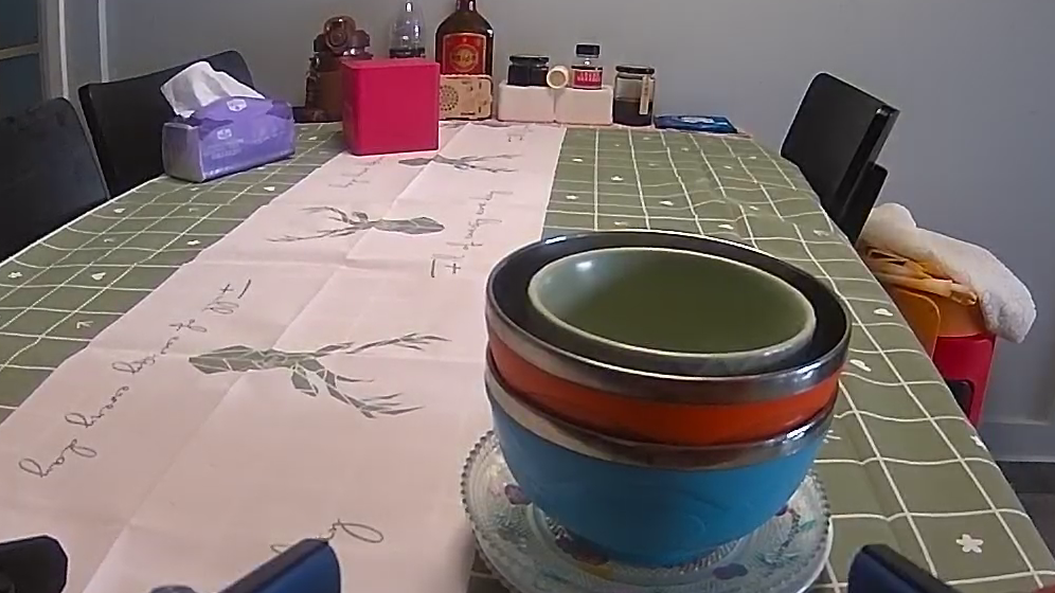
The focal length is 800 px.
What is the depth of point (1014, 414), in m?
1.620
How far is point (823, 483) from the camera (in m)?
0.378
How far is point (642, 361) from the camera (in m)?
0.229
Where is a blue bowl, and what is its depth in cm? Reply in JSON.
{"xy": [653, 505], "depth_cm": 24.6}
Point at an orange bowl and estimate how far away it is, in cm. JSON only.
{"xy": [676, 424], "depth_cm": 23.1}
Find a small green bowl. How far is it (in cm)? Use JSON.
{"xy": [659, 309], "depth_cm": 30.1}
